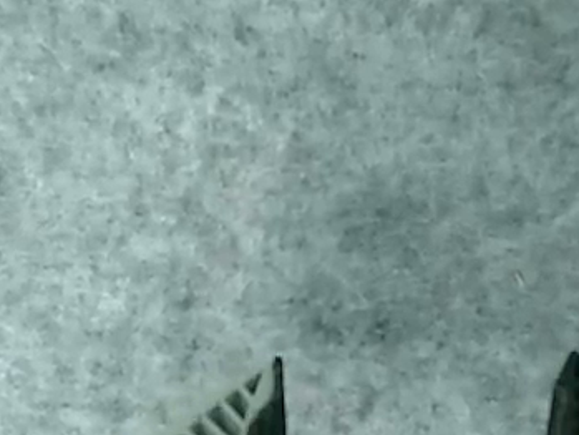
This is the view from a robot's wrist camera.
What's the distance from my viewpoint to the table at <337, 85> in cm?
about 12.5 cm

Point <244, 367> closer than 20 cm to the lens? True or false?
true

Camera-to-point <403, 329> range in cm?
about 13.4 cm

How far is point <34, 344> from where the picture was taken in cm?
about 13.8 cm

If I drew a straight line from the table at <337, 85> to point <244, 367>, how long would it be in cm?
about 5.3 cm

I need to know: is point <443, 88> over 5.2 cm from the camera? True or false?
true

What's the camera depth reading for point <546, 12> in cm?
about 12.4 cm

